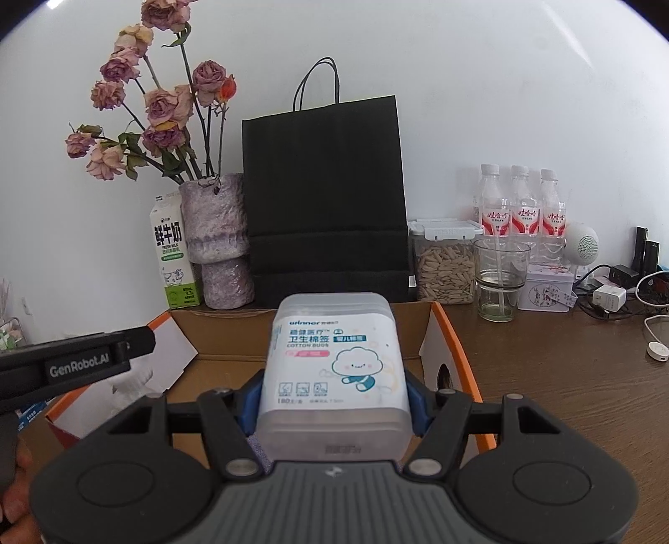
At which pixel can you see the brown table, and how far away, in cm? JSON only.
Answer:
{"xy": [564, 376], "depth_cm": 27.3}

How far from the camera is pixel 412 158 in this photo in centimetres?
50.9

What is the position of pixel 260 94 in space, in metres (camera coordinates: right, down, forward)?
(-0.147, -0.408, 0.502)

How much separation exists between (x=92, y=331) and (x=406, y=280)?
1.040m

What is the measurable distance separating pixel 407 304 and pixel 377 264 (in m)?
0.161

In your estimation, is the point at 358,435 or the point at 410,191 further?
the point at 410,191

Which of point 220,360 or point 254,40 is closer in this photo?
point 220,360

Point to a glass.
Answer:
(499, 280)

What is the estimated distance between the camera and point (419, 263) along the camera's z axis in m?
0.469

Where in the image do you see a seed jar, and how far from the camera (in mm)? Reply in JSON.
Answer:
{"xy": [445, 263], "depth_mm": 460}

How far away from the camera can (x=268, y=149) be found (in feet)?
1.473

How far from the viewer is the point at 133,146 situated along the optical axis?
43.9 cm

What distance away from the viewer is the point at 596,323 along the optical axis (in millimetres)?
361

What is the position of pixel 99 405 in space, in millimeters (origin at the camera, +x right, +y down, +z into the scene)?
(-226, 99, 222)

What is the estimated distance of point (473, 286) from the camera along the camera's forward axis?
468 millimetres

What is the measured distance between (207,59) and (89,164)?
13.56 inches

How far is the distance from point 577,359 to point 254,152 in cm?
55.5

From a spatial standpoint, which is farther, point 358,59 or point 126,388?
point 358,59

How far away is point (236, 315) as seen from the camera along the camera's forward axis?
35.9 cm

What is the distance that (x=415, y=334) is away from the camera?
34.0 cm
